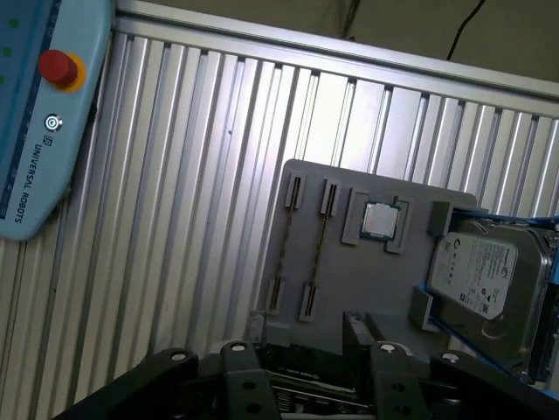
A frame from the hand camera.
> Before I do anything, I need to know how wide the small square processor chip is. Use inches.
1.3 inches.
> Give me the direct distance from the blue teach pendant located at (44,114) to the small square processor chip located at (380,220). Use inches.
13.5 inches.
